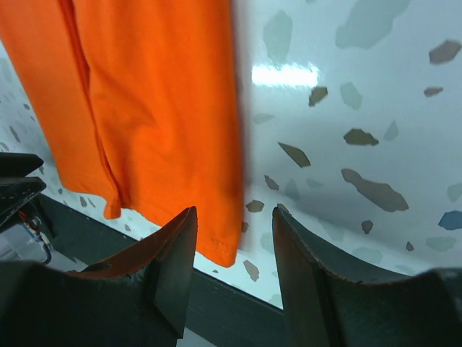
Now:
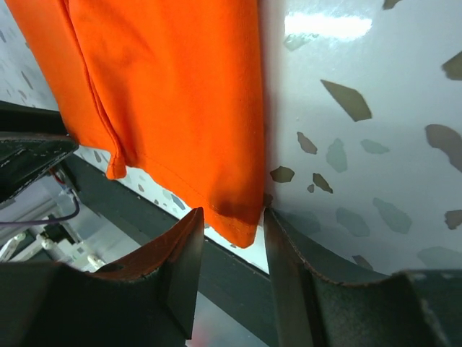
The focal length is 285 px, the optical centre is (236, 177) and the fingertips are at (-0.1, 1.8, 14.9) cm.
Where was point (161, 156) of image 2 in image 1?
[154, 198]
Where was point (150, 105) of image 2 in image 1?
[151, 158]
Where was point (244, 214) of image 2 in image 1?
[227, 238]
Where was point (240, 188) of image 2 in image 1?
[223, 216]
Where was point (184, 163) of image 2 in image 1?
[176, 202]
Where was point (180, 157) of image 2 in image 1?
[173, 198]
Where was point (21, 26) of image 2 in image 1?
[30, 94]
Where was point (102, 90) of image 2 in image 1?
[109, 147]
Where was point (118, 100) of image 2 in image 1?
[122, 155]
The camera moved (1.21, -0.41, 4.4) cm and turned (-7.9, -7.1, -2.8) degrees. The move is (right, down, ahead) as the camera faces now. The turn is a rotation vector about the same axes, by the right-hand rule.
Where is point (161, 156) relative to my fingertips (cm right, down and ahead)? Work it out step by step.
Same point in image 1: (154, 198)
Lens distortion: small
With the camera's turn undone = (154, 198) rotated by (7.9, 7.1, 2.8) degrees = (191, 155)
Parallax in x = 191 - 161 = 30 px
Pixels from centre = 191 - 236 = -45 px
Depth = (focal length × move right - pixels from centre × move ahead) / parallax = (285 × 1.21 - (-45) × 4.4) / 30 = (344.85 - (-198)) / 30 = 542.85 / 30 = 18.1 cm
Right of the camera = (x - centre x) × depth / focal length = (161 - 236) × 18.1 / 285 = -4.8 cm
Down from the camera = (y - centre y) × depth / focal length = (156 - 177) × 18.1 / 285 = -1.3 cm
Offset = (right, down, depth) - fingertips = (-4.8, -1.3, 18.1) - (-0.1, 1.8, 14.9) = (-4.7, -3.1, 3.2) cm
Would the fingertips close on that exact spot? no
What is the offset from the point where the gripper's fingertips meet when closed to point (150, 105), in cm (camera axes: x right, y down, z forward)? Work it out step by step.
Same point in image 1: (151, 158)
Lens distortion: small
With the camera's turn undone = (151, 158) rotated by (7.9, 7.1, 2.8) degrees = (189, 116)
Parallax in x = 189 - 150 = 39 px
Pixels from centre = 189 - 236 = -47 px
Depth = (focal length × move right - pixels from centre × move ahead) / parallax = (285 × 1.21 - (-47) × 4.4) / 39 = (344.85 - (-206.8)) / 39 = 551.65 / 39 = 14.1 cm
Right of the camera = (x - centre x) × depth / focal length = (150 - 236) × 14.1 / 285 = -4.3 cm
Down from the camera = (y - centre y) × depth / focal length = (105 - 177) × 14.1 / 285 = -3.6 cm
Offset = (right, down, depth) - fingertips = (-4.3, -3.6, 14.1) - (-0.1, 1.8, 14.9) = (-4.2, -5.4, -0.8) cm
Would the fingertips close on that exact spot? no
